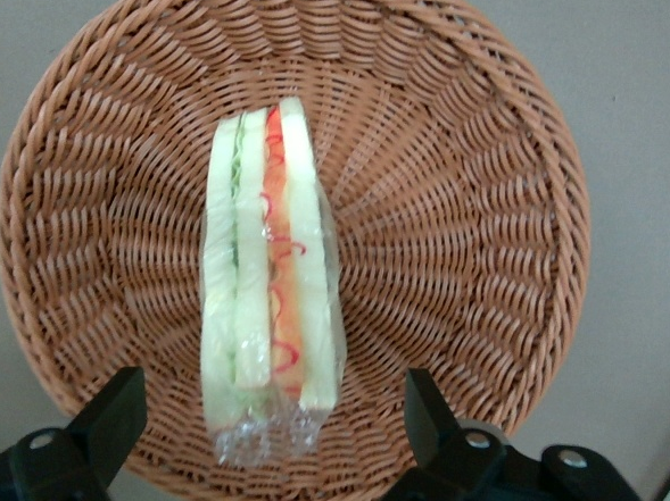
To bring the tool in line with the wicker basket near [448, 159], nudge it right.
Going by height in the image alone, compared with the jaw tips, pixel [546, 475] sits lower.
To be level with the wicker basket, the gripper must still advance 97 mm.
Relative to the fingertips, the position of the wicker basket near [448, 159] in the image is higher.
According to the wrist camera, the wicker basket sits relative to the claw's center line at 79 mm up.
